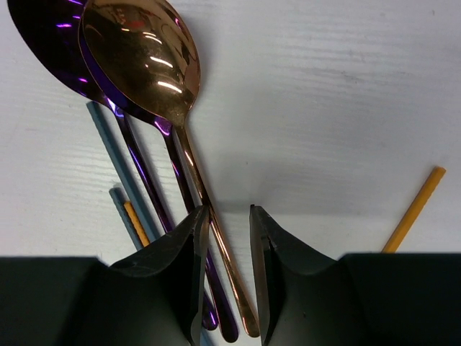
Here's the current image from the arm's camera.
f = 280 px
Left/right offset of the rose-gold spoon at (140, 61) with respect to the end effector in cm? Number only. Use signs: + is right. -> -3.5
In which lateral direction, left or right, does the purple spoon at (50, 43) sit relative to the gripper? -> left
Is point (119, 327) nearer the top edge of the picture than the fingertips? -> no
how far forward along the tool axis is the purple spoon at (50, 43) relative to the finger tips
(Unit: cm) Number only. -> 2.7
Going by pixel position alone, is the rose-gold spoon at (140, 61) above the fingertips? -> yes
